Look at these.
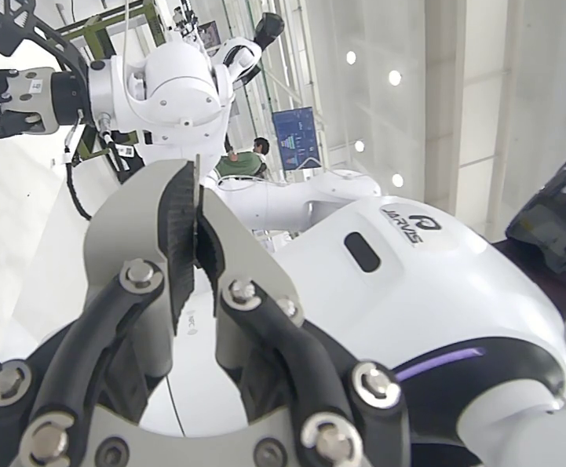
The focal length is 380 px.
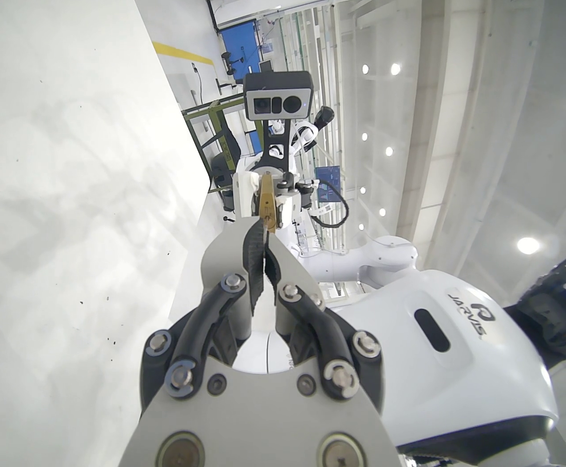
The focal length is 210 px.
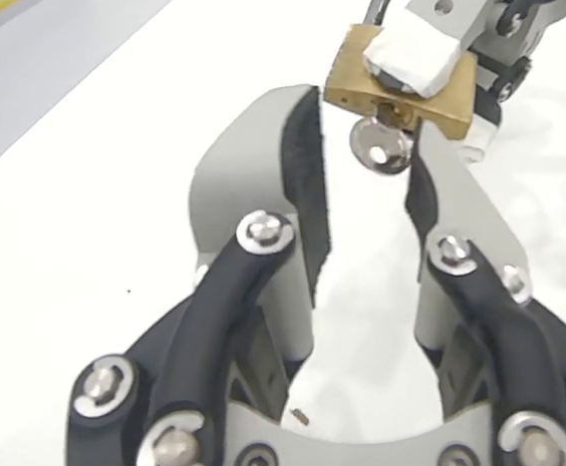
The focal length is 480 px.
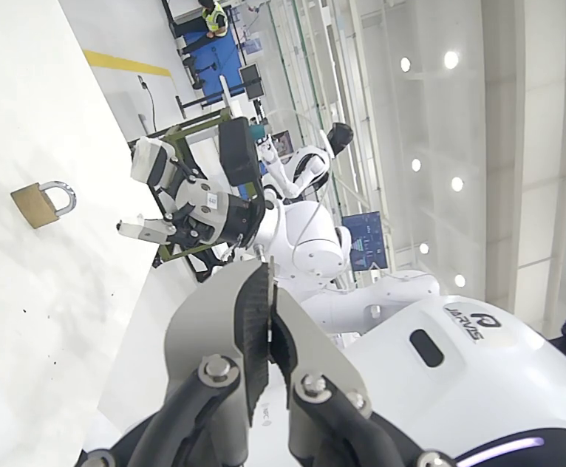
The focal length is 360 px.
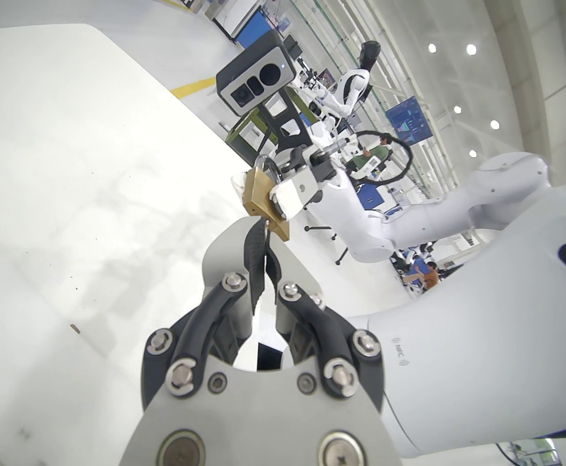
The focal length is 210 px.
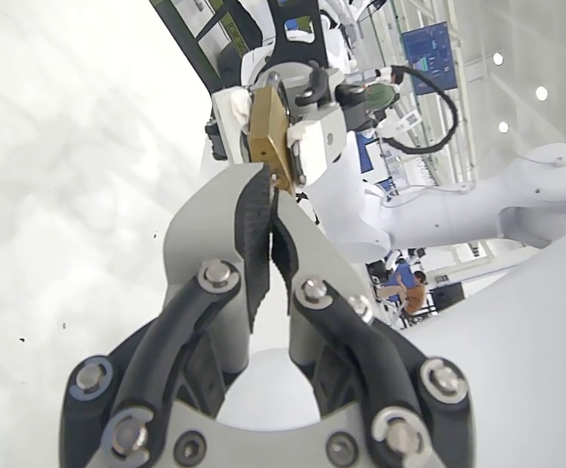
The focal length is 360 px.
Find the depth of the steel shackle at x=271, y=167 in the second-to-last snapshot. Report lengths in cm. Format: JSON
{"answer_cm": 16}
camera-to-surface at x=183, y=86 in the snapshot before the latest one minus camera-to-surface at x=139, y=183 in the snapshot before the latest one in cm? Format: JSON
{"answer_cm": 169}
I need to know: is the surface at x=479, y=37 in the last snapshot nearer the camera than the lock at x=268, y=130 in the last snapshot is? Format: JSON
{"answer": false}
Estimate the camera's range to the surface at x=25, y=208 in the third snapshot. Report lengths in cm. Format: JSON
{"answer_cm": 43}
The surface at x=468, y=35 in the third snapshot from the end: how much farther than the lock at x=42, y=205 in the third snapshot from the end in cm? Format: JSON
{"answer_cm": 392}
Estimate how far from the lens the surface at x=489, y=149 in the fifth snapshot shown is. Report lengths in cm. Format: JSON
{"answer_cm": 405}
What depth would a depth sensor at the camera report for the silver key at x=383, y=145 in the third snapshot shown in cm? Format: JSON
{"answer_cm": 13}
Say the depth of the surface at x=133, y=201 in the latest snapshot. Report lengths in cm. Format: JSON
{"answer_cm": 38}
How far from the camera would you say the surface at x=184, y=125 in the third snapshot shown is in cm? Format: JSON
{"answer_cm": 47}
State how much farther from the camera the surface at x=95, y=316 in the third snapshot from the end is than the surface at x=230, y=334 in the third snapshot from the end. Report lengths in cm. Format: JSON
{"answer_cm": 36}
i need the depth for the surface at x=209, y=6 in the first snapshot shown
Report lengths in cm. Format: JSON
{"answer_cm": 527}
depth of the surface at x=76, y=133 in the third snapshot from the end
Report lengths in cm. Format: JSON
{"answer_cm": 58}
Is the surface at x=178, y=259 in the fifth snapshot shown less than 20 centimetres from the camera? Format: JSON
{"answer": false}
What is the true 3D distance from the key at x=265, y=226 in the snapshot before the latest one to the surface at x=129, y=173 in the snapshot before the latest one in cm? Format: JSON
{"answer_cm": 31}
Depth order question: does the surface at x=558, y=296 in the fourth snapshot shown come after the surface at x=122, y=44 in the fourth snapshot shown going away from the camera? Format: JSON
{"answer": true}
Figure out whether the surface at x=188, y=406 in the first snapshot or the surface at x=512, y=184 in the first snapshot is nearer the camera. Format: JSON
{"answer": "surface at x=188, y=406 in the first snapshot"}
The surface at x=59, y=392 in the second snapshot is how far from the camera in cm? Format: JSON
{"answer_cm": 15}
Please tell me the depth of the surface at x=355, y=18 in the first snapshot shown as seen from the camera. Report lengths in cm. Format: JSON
{"answer_cm": 515}
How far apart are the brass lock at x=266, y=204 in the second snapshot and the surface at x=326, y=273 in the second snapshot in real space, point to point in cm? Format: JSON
{"answer_cm": 47}
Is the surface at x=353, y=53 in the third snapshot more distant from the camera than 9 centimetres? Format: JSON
{"answer": true}
